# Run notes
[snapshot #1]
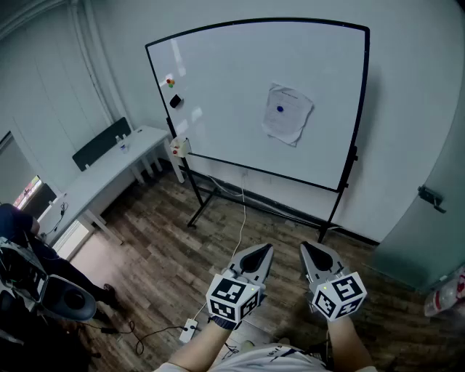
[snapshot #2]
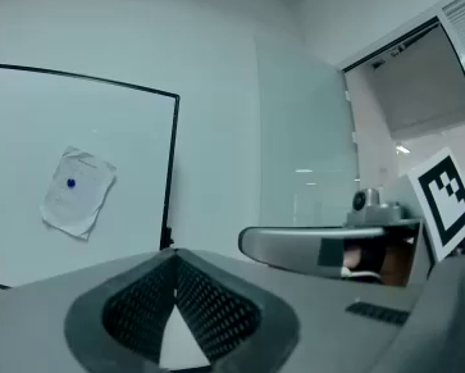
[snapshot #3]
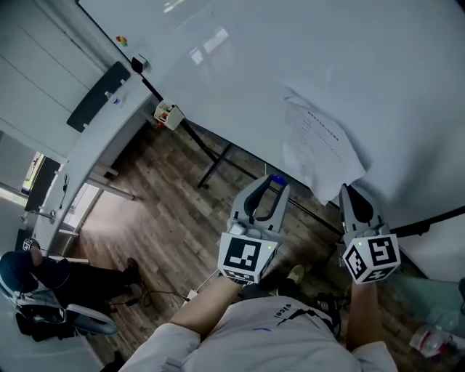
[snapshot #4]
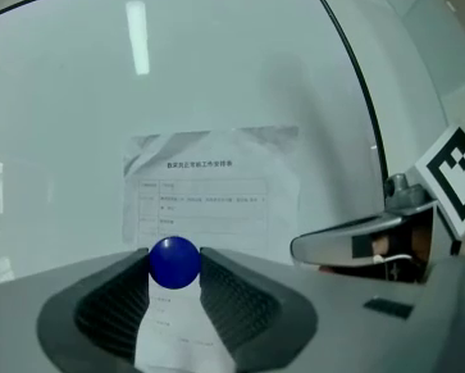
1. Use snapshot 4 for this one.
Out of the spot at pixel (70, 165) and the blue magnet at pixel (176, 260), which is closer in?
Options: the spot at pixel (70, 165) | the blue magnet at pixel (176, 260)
the blue magnet at pixel (176, 260)
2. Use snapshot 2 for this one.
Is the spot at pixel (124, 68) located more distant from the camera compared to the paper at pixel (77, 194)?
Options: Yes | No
Yes
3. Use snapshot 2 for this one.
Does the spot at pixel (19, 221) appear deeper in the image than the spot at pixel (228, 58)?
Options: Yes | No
No
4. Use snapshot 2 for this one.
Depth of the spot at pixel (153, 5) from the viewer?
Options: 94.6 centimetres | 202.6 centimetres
94.6 centimetres
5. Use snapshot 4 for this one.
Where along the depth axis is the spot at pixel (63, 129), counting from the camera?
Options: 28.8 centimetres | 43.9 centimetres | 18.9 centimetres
18.9 centimetres
